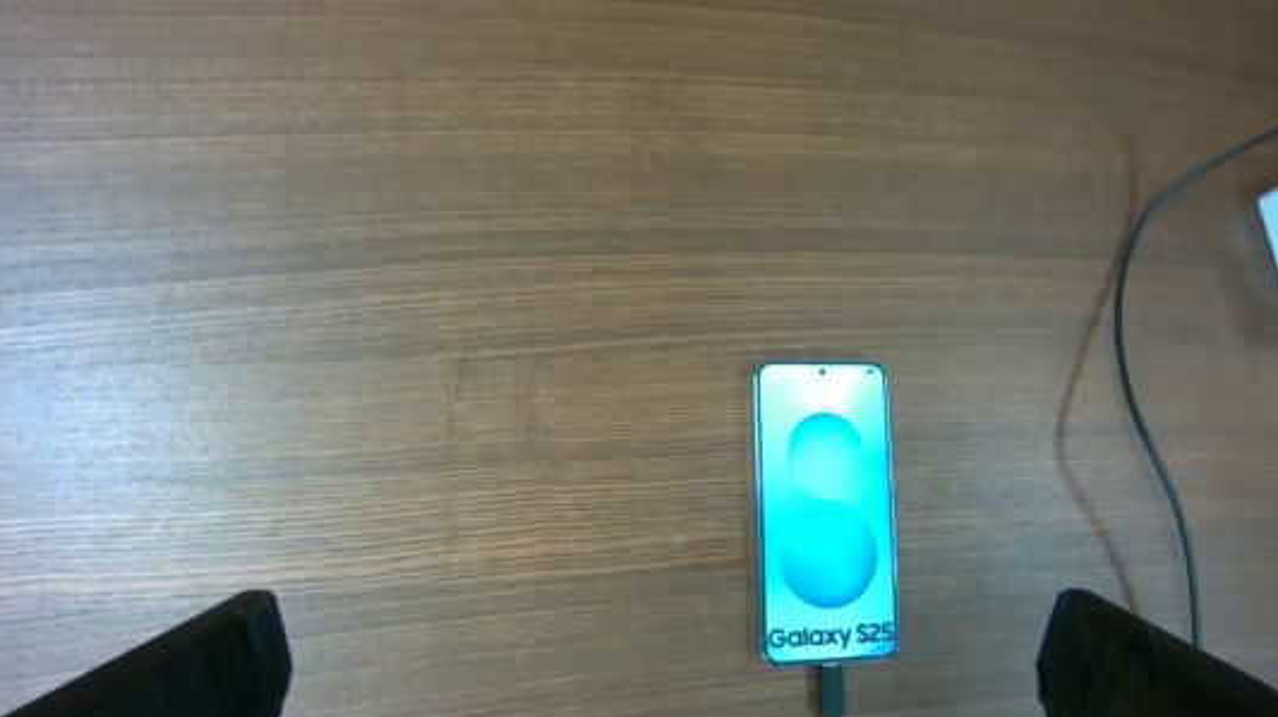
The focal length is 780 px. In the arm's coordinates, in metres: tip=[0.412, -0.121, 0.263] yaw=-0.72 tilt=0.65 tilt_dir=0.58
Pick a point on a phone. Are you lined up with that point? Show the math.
Phone: at (826, 559)
Where the gripper would land if lowered straight down: (548, 526)
Offset right in the image ≈ 0.134 m
Offset up in the image ≈ -0.015 m
Image right, in the arm's axes = (cos(yaw), sin(yaw)) = (cos(-0.72), sin(-0.72)) = (0.752, -0.659)
Image up, in the arm's axes = (-sin(yaw), cos(yaw)) = (0.659, 0.752)
Move = offset right * image right + offset up * image up = 0.134 * (0.752, -0.659) + (-0.015) * (0.659, 0.752) = (0.091, -0.100) m
New position = tip + move = (0.412, -0.121) + (0.091, -0.100) = (0.503, -0.221) m
Distance to move = sqrt(0.091^2 + (-0.100)^2) = 0.135 m
Lined up (within 0.02 m)? 0.135 >= 0.02, so no
